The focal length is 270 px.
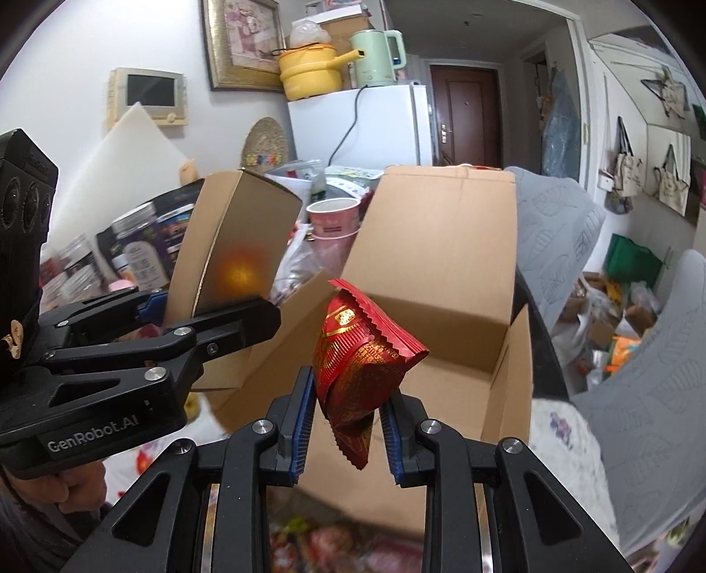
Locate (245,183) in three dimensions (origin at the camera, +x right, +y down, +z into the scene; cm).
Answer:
(-4.2, -4.1, 9.7)

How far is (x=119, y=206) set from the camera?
36.5 centimetres

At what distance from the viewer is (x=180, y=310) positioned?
0.106 meters

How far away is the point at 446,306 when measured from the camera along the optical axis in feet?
1.021

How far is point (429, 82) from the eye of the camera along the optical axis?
2.680 meters

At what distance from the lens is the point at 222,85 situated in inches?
22.09

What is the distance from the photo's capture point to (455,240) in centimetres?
34.4

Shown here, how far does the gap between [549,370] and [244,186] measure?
41.5 cm

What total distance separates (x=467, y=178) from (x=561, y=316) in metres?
1.398

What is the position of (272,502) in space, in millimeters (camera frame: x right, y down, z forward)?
(-79, 214, 202)

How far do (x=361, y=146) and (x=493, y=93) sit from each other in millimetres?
3147

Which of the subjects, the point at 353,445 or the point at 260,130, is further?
the point at 260,130

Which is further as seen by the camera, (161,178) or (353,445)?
(161,178)

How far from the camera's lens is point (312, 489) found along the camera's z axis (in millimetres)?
216

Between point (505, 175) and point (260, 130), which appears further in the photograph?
point (260, 130)

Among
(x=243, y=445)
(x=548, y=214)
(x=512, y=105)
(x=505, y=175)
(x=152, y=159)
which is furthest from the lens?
(x=512, y=105)

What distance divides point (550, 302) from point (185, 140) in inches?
36.25

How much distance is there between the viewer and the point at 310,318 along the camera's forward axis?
1.080 ft

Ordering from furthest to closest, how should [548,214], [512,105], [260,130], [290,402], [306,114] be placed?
[512,105]
[306,114]
[260,130]
[548,214]
[290,402]

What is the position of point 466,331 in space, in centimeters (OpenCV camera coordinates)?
(13.7, 5.3, 30.7)

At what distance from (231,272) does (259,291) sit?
1.8cm

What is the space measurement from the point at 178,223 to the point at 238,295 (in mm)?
349

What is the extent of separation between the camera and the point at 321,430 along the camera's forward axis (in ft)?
0.912
